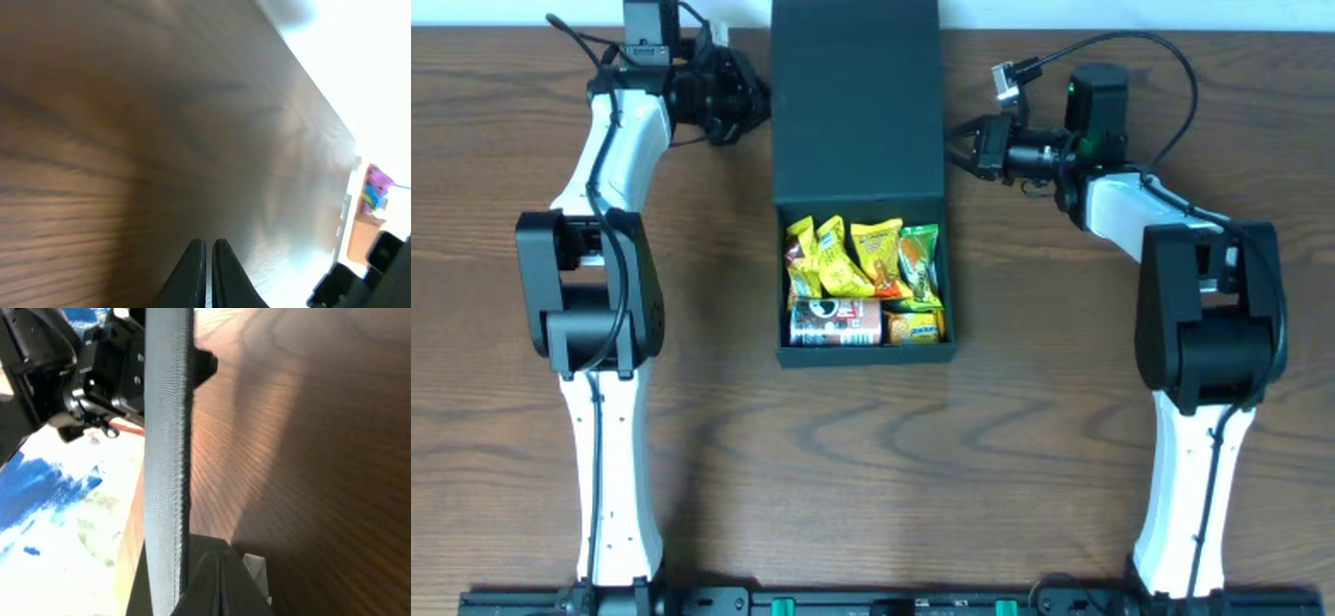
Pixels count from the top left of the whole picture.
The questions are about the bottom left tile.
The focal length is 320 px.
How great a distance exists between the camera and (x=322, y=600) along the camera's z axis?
7.06 inches

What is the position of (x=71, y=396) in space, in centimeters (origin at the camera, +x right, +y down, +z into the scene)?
(-11.5, -5.6, 27.6)

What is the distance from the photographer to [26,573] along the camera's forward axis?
123.6 centimetres

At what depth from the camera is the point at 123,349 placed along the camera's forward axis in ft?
0.89

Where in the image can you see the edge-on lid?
(167,431)

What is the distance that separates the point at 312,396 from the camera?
0.764ft

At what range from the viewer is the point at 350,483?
179mm

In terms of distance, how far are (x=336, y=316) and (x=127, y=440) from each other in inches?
40.40

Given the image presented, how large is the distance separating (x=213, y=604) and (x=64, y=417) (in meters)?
0.29

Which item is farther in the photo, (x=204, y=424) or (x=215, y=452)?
(x=204, y=424)

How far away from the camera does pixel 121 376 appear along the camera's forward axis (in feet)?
0.89

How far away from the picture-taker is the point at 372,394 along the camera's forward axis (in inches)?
7.00

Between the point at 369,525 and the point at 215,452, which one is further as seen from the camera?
the point at 215,452

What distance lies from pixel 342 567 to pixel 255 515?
10.7 centimetres

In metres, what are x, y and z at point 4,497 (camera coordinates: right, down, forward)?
(-0.702, 0.125, 1.129)

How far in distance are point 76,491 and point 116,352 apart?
3.354 feet

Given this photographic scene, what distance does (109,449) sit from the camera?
1.17 metres

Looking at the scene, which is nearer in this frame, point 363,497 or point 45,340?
point 363,497
